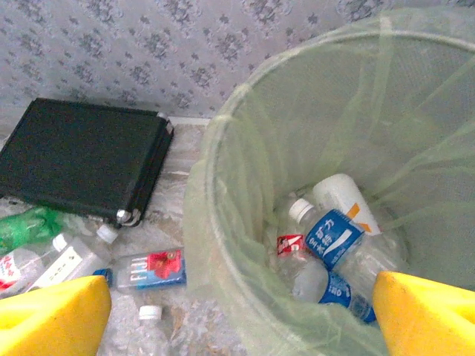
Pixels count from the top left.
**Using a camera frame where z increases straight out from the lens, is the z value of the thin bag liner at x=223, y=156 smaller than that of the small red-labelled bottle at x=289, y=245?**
yes

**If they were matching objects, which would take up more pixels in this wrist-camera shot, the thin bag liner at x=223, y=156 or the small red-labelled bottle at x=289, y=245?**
the thin bag liner

